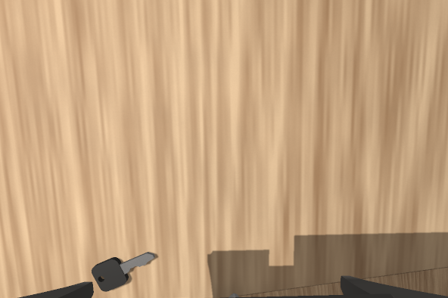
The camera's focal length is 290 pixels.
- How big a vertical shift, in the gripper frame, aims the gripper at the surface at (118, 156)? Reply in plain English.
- Moving 4.7 centimetres up aligns it.
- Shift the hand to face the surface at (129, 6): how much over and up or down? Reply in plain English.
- Move the gripper 5.3 centimetres left and 13.2 centimetres up.
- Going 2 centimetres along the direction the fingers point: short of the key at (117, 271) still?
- Yep
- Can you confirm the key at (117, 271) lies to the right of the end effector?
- Nope
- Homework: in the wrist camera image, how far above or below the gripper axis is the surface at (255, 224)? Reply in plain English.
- Shift 0.4 centimetres up to line up.
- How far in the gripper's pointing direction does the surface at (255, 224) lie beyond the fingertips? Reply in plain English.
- Roughly 6.3 centimetres.
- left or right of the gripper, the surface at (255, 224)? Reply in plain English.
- Going by the photo, right.
